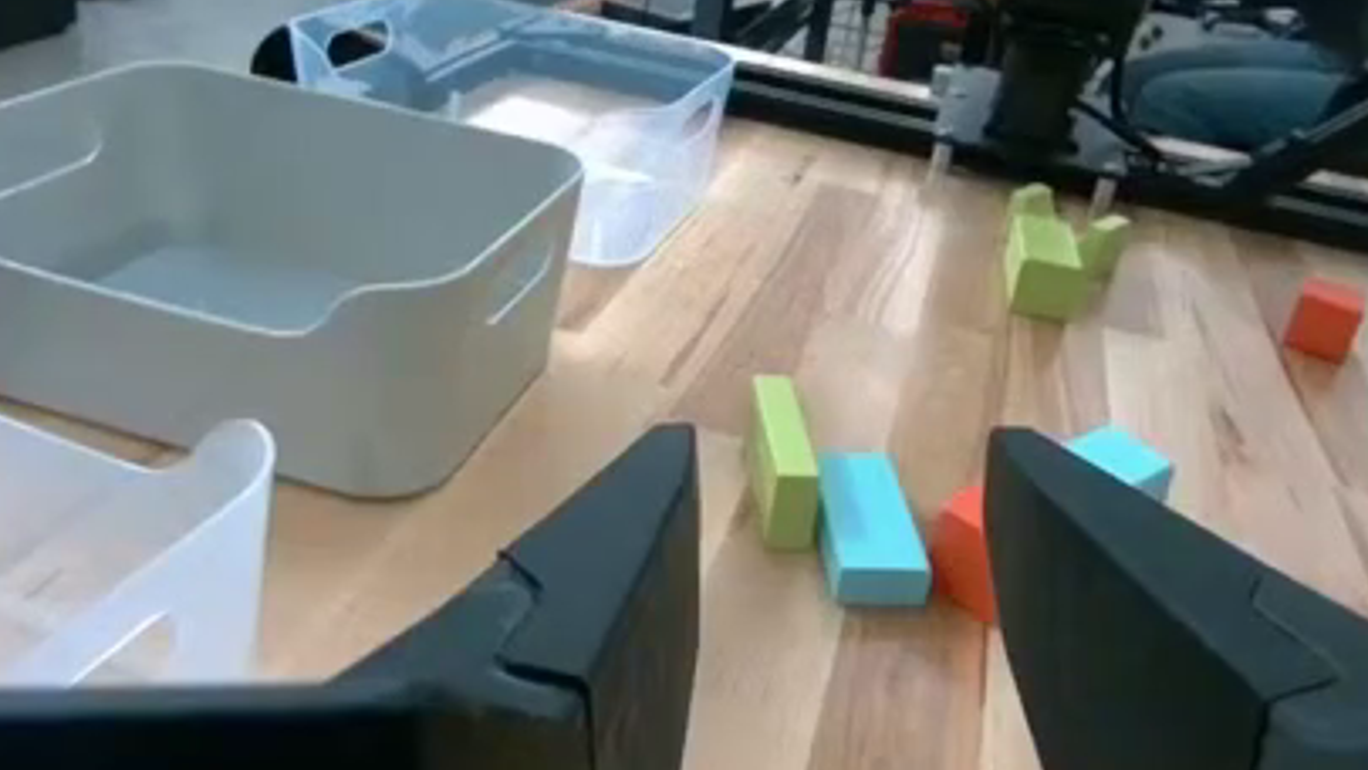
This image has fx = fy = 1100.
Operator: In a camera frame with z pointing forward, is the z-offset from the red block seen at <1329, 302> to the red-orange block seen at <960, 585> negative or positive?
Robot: negative
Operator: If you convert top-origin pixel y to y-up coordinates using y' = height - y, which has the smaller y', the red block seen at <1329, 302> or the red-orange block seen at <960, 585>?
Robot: the red-orange block
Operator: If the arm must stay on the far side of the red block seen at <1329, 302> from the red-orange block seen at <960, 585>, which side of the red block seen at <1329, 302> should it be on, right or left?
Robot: right
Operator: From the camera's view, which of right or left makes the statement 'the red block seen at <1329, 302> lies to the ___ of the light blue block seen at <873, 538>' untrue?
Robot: left
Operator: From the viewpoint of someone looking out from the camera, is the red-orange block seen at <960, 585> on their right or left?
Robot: right
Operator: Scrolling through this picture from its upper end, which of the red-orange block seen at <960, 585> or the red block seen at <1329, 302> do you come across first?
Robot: the red block
